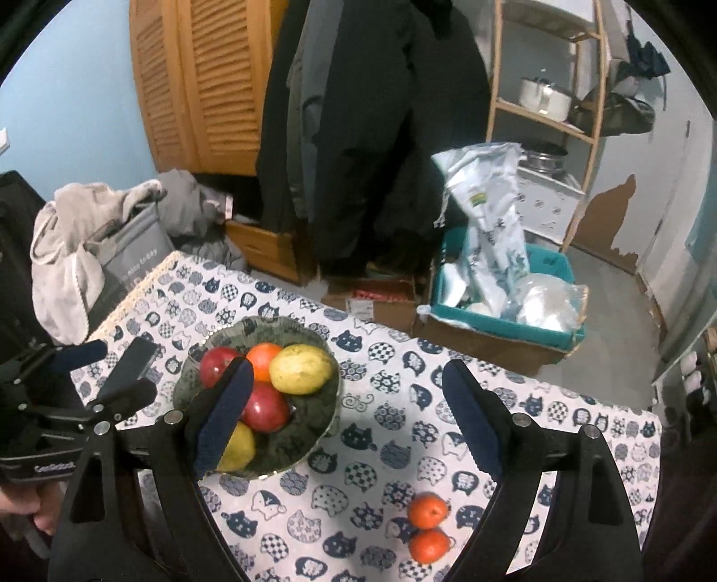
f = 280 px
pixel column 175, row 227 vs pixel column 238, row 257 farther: pixel column 238, row 257
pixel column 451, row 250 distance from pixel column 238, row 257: 76.5 cm
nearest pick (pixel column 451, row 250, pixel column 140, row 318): pixel column 140, row 318
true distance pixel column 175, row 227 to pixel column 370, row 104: 68.3 cm
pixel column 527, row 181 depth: 53.4 cm
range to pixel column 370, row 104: 42.3 cm
